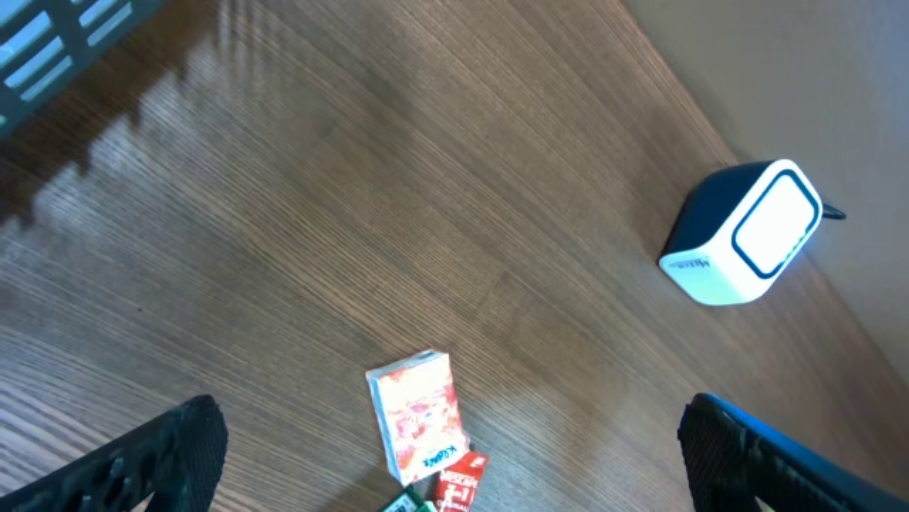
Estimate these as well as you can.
The in-plane displacement between the gripper axis and the red packet at (x=459, y=478) amounts to 0.2 cm to the right and 21.8 cm down.
Distance from the claw tips to the white barcode scanner is estimated at 39.7 cm.
In the gripper's forward direction, the gap from the tips to the red packet at (x=459, y=478) measures 15.7 cm.
